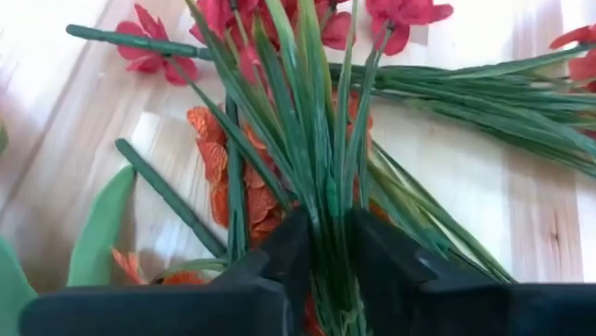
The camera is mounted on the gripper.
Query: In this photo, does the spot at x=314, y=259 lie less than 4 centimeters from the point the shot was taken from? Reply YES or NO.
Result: NO.
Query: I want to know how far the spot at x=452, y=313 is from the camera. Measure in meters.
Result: Depth: 0.043 meters.
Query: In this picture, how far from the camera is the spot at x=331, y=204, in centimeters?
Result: Depth: 9.7 centimeters.
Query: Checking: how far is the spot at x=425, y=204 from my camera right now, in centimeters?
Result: Roughly 12.3 centimeters from the viewpoint.
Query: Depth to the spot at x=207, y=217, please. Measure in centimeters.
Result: Roughly 12.4 centimeters from the viewpoint.
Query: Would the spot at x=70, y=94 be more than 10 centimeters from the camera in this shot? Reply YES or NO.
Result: YES.
